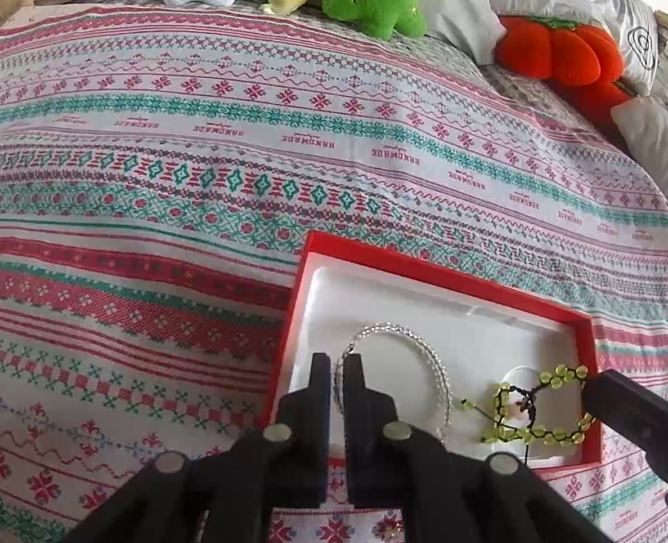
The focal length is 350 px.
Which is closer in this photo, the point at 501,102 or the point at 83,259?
the point at 83,259

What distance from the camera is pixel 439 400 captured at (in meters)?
0.148

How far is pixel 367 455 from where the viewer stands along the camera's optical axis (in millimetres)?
72

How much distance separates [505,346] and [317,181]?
154 mm

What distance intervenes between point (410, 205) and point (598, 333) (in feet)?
0.669

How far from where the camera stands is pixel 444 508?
5.1 centimetres

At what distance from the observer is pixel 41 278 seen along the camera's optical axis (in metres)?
0.142

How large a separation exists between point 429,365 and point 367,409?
0.075 metres

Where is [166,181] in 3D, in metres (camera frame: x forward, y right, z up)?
(0.195, -0.105, 0.057)

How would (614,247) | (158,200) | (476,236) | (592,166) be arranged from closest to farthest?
(158,200) → (476,236) → (614,247) → (592,166)

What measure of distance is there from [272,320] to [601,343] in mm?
273

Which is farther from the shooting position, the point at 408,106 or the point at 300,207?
the point at 408,106

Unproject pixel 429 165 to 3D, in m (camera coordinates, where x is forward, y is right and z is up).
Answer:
(0.276, 0.080, 0.090)

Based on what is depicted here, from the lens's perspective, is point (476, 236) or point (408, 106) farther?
point (408, 106)

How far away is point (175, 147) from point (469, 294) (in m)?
0.206

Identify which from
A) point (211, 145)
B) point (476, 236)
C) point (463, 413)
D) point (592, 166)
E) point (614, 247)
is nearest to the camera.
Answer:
point (463, 413)

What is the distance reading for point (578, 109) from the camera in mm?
585

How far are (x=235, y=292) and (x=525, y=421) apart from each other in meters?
0.169

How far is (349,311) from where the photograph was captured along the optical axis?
6.16 inches

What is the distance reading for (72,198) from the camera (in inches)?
6.61

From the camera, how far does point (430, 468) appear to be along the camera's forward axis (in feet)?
0.207

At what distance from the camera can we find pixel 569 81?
1.703 ft

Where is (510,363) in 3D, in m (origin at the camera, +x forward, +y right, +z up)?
(0.167, 0.096, -0.049)
